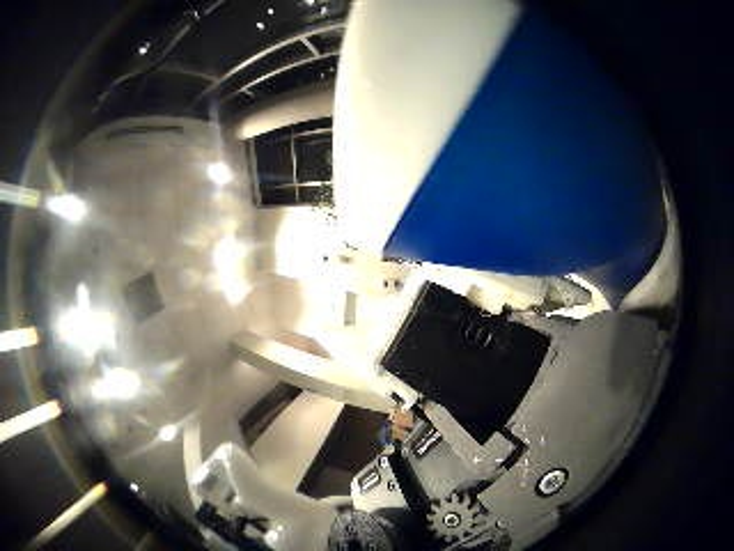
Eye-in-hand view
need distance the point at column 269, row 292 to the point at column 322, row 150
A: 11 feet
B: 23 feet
A
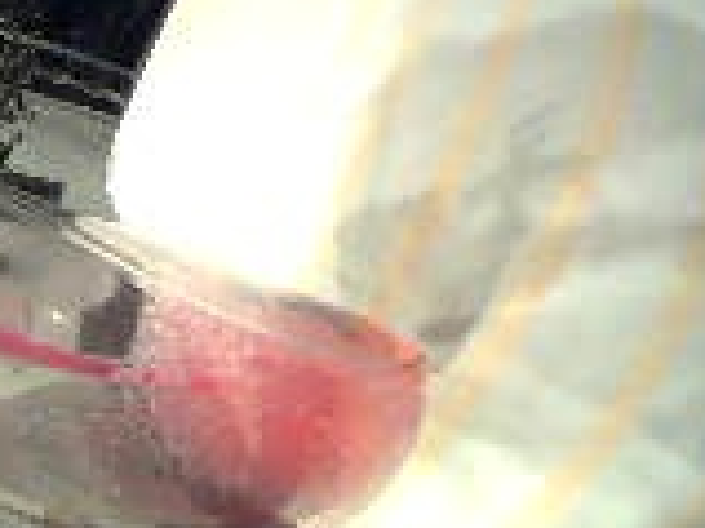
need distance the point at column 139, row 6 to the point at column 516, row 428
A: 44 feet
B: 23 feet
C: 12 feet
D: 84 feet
C
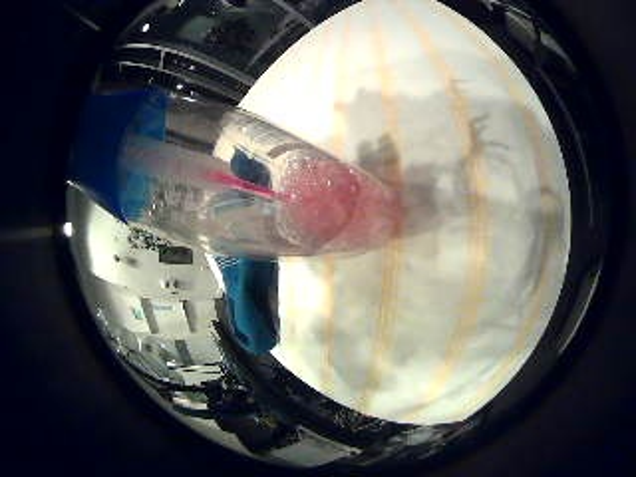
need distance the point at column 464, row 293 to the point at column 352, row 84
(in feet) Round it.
1 foot
